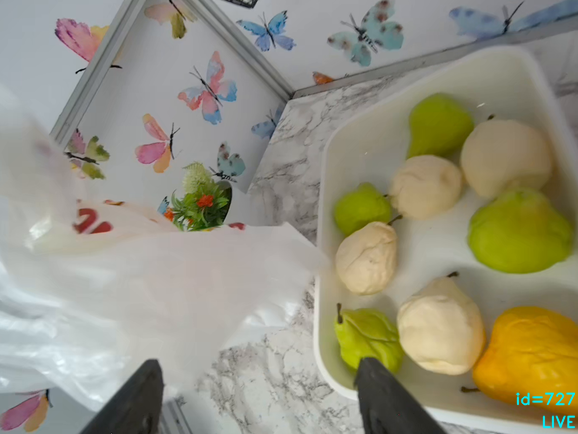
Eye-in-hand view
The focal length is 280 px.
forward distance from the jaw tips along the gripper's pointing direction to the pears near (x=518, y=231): 14.8 cm.
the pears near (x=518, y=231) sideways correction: Right: 22.3 cm.
